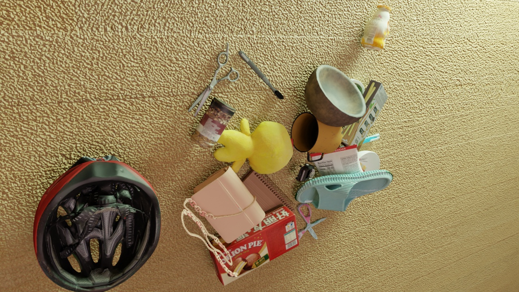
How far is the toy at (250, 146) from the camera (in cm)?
88.4
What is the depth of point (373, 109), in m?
1.018
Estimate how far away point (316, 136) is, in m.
0.906
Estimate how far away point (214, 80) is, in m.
0.795
